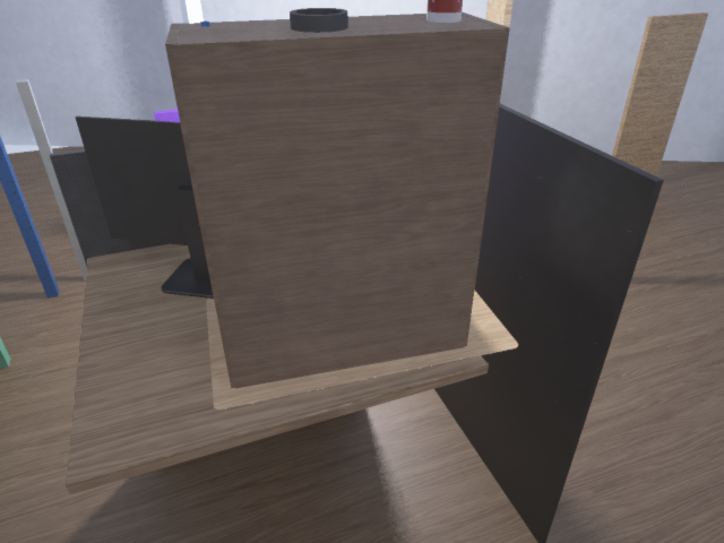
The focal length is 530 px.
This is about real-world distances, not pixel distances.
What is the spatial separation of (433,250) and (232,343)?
43.9 cm

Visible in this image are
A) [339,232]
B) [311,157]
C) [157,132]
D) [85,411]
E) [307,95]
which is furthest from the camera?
[157,132]

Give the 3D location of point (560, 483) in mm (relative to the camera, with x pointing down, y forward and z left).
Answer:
(629, 1583, -589)

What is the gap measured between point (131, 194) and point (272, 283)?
0.59 metres

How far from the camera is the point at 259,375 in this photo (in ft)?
3.67

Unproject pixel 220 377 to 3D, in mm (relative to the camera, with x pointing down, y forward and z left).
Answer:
(228, 1151, 306)

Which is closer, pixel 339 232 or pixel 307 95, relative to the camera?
pixel 307 95

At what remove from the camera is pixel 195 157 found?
0.85 m

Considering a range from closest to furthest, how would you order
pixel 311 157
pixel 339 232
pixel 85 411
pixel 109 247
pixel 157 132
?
1. pixel 311 157
2. pixel 339 232
3. pixel 85 411
4. pixel 157 132
5. pixel 109 247

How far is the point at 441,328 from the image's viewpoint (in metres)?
1.18

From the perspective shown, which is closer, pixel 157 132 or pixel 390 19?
pixel 390 19

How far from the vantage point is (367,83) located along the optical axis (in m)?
0.85

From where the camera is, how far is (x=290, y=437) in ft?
7.03

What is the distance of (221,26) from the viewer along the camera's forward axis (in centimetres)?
88.9

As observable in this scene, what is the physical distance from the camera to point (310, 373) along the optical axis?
1.15 meters

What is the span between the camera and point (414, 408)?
7.429 feet

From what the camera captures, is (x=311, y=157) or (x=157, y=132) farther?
(x=157, y=132)

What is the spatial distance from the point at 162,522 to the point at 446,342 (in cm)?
129.2

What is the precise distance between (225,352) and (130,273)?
0.59 m

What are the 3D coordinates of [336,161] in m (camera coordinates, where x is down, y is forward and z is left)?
(-0.188, 0.909, 0.043)

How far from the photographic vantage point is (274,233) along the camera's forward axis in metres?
0.95

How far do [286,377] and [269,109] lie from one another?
0.57m

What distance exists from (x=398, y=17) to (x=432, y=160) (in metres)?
0.27
